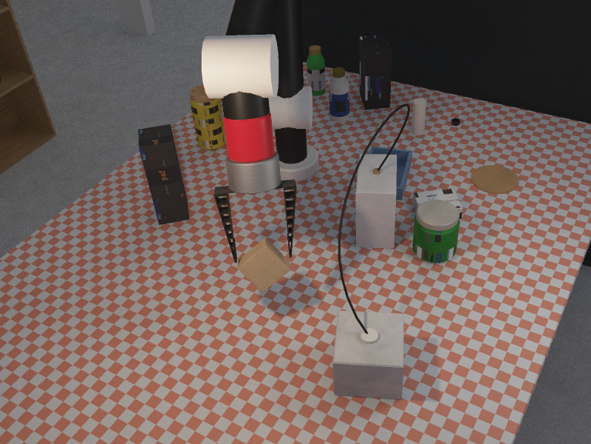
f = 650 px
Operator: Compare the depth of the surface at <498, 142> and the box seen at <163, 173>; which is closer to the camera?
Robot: the box seen at <163, 173>
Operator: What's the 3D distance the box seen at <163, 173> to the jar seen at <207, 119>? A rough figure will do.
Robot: about 0.3m
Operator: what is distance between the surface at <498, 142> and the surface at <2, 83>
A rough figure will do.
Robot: about 2.0m
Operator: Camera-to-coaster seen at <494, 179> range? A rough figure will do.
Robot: about 1.4m
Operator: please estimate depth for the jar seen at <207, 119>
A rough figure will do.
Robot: about 1.5m
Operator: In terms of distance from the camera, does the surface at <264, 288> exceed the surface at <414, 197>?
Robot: nope
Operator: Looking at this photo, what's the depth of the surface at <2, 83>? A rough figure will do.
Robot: about 2.7m
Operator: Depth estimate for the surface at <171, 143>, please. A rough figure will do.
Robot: about 1.3m
